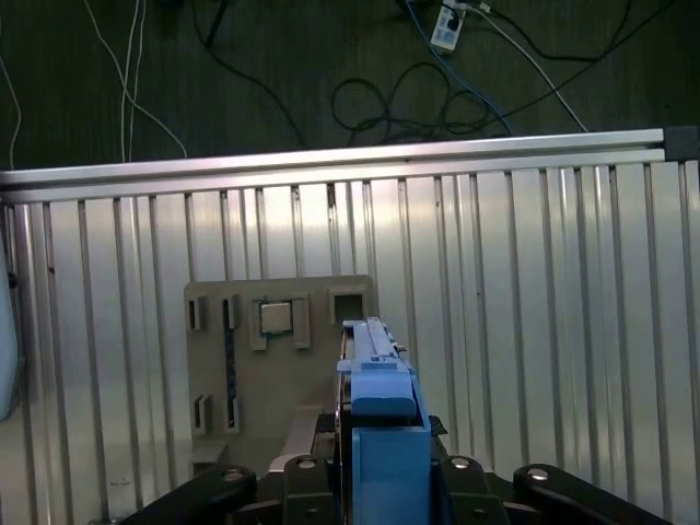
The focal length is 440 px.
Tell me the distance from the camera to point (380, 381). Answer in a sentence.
The depth is 5.1 in.
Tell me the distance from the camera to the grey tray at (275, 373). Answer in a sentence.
The depth is 18.8 in.
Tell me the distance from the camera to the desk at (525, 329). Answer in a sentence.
The depth is 19.3 in.
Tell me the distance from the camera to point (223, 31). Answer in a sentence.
The depth is 51.7 in.
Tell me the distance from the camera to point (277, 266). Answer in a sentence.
The depth is 19.1 in.
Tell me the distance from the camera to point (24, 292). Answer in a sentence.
The depth is 19.0 in.
